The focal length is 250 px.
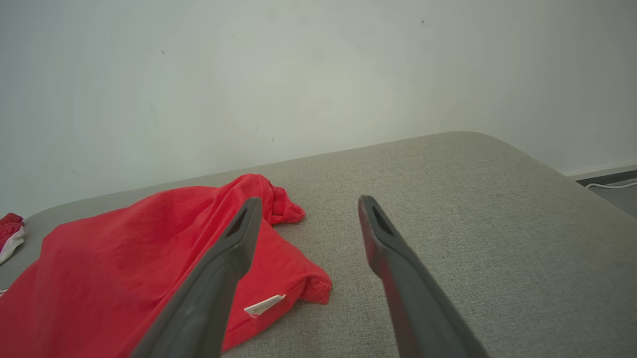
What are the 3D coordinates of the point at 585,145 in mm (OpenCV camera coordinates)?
(737, -89, 638)

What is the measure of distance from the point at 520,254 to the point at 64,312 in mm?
428

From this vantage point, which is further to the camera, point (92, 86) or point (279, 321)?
point (92, 86)

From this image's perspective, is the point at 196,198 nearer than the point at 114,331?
No

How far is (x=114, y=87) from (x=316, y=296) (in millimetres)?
655

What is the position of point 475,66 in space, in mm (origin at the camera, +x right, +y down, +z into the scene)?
(353, -251, 541)

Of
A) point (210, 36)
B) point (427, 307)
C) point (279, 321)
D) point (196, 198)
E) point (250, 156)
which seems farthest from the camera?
point (250, 156)

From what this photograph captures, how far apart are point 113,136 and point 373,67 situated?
655 millimetres

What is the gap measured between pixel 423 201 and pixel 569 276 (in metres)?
0.141

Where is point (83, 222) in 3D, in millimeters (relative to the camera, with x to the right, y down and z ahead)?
(-284, 54, 282)

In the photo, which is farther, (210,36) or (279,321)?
(210,36)

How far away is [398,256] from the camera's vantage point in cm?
7.5

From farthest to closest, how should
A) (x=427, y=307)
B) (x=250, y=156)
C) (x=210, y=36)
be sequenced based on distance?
(x=250, y=156) → (x=210, y=36) → (x=427, y=307)

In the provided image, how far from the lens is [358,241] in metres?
0.258

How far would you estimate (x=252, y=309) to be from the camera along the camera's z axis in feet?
0.579

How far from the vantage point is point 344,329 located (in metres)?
0.191

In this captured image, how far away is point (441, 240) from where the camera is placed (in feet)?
0.796

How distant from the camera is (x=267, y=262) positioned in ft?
0.707

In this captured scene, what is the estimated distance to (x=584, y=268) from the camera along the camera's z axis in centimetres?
19.0

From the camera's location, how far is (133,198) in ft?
1.456

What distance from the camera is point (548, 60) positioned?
0.533 meters

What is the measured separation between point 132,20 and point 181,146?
0.929 feet

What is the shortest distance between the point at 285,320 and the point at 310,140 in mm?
464
